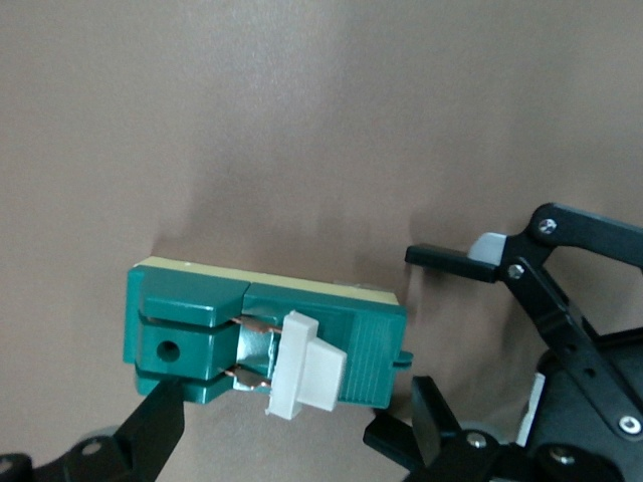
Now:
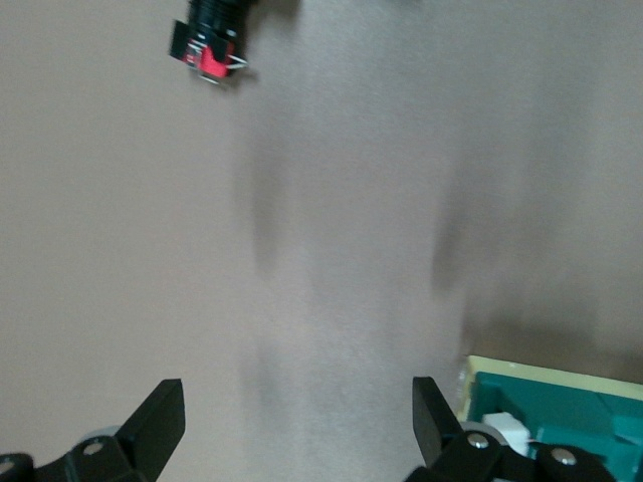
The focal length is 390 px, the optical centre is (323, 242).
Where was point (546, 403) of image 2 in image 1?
[178, 285]
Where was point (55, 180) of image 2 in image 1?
out of view
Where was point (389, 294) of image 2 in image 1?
[59, 189]
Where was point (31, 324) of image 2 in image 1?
out of view
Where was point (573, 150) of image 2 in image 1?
[225, 29]
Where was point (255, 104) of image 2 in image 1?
out of view
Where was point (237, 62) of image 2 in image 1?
out of view
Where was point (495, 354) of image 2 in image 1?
[175, 255]
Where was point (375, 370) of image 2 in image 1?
[54, 277]
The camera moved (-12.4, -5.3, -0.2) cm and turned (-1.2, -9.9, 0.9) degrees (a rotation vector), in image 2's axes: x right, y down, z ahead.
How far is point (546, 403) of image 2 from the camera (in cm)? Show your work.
Match in image 1: (178, 285)
Lens distortion: small
Corrected for the turn = (178, 285) rotated by (1.2, 9.9, -0.9) degrees = (252, 277)
Disparity in x = 252 - 546 = -294 px
Pixels from centre = 252 - 323 = -71 px
Depth = (focal length · move right - pixels from centre · move ahead) / disparity = (390 · (-12.4) - (-71) · (-0.2)) / (-294) = (-4836 - 14.2) / (-294) = -4850.2 / (-294) = 16.5 cm
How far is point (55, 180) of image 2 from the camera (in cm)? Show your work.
Match in image 1: out of view, so can't triangulate
Depth by eye ≈ 22.0 cm
